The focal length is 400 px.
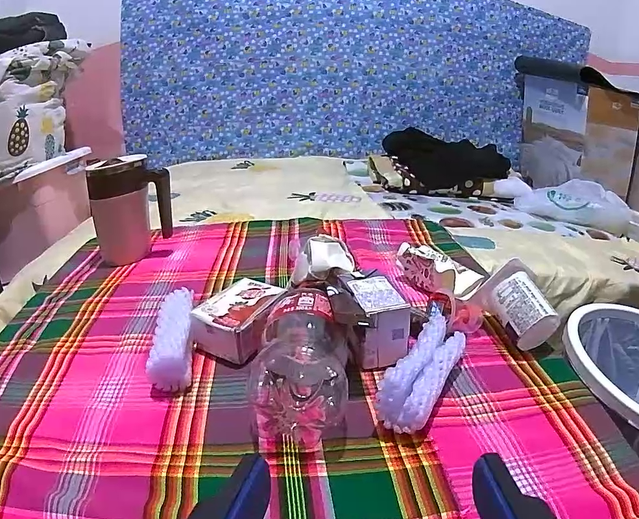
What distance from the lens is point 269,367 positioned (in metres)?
0.223

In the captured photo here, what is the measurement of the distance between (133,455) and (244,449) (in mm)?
73

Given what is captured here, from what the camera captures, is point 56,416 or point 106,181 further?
point 106,181

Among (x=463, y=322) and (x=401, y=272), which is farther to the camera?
(x=401, y=272)

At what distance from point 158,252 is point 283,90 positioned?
1123 millimetres

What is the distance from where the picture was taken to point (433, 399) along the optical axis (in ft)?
0.737

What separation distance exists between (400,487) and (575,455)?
12.5 cm

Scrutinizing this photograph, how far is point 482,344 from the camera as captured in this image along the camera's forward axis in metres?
0.322

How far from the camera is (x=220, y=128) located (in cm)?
147.9

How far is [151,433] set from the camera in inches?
8.90

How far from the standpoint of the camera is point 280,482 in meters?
0.194

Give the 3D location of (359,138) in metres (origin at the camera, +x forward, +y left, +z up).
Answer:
(1.524, -0.141, 0.482)

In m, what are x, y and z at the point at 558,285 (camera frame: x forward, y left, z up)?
(0.681, -0.463, -0.030)

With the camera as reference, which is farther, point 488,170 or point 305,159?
point 305,159

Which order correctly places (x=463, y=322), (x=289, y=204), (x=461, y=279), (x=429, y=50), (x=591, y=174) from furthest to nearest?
(x=429, y=50) → (x=591, y=174) → (x=289, y=204) → (x=461, y=279) → (x=463, y=322)

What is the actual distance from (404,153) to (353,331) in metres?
1.097

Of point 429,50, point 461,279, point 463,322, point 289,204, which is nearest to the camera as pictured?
point 463,322

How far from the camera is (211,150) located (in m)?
1.507

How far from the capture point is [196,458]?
0.686 feet

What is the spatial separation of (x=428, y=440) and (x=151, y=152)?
157.5 cm

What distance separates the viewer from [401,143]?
129.5cm

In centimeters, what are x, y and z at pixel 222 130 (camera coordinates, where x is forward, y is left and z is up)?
(148.3, 38.4, 51.8)

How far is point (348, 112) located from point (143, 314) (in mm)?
1305
